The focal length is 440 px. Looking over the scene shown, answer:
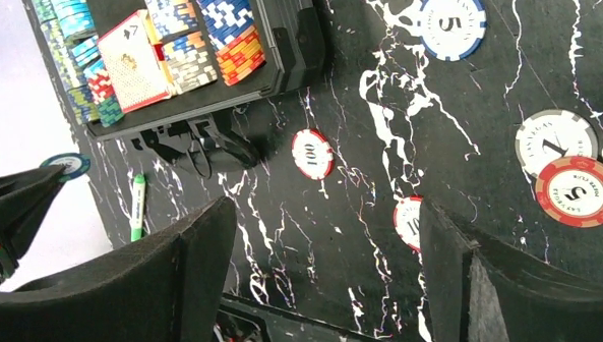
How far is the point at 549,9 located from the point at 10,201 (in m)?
0.372

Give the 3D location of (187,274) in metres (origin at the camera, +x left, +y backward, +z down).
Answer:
(0.027, -0.109, 0.024)

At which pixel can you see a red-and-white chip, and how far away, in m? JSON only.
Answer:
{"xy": [313, 154], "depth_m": 0.338}

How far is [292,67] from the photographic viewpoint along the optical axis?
26.4cm

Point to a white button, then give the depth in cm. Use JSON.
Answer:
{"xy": [556, 141], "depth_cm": 21.1}

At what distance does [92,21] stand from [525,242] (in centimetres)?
39.7

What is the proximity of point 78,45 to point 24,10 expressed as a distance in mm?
327

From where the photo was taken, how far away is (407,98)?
10.50 inches

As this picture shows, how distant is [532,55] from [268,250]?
0.298 metres

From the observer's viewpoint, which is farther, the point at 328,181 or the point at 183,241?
the point at 328,181

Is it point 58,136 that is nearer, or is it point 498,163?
point 498,163

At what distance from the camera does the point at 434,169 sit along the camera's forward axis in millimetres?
270

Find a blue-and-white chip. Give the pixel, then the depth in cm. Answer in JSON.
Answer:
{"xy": [453, 22], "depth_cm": 22.8}

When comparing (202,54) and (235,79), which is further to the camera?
(202,54)

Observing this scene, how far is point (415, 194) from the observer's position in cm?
28.7

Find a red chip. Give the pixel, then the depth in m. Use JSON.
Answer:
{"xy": [579, 190], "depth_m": 0.208}

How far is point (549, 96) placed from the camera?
20.8 cm

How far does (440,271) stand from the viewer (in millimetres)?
112

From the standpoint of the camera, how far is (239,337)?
1.723ft

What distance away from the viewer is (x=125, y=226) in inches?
26.29

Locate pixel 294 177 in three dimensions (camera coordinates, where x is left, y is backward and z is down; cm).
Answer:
(0.5, -36.8, 0.5)
